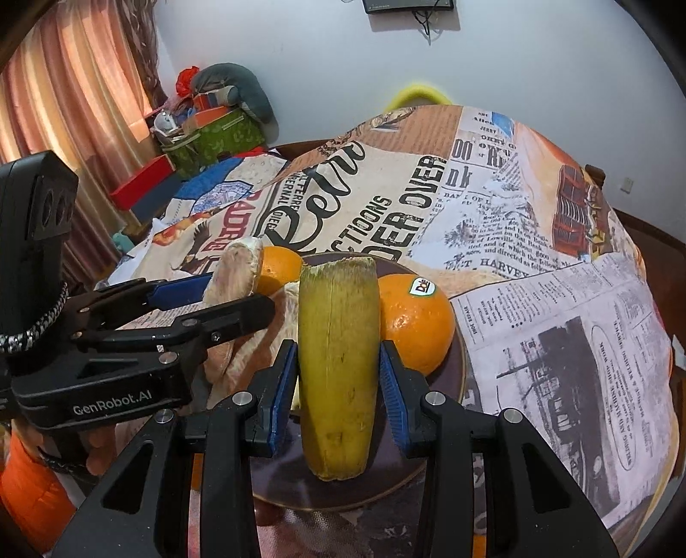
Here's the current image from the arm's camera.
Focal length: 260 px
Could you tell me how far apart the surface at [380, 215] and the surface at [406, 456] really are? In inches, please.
10.6 in
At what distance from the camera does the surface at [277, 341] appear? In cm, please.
14.3 cm
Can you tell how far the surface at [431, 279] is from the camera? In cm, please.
20.9 cm
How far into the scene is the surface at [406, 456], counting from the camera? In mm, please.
64 mm
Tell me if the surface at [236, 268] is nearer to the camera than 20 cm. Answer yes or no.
yes
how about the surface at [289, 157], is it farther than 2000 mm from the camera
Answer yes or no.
no
